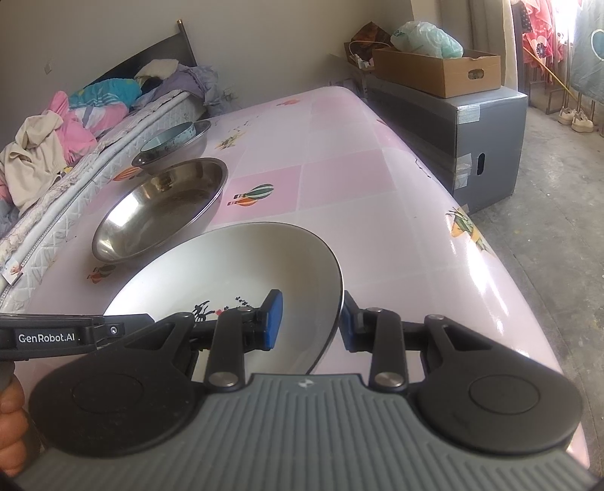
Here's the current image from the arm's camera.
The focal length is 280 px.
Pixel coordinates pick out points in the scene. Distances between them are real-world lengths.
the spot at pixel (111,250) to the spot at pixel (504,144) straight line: 103.6 cm
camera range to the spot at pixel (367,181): 29.3 cm
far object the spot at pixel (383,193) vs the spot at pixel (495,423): the spot at pixel (383,193)
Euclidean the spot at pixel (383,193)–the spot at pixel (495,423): 25.1 cm
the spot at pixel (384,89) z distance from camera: 93.6 cm
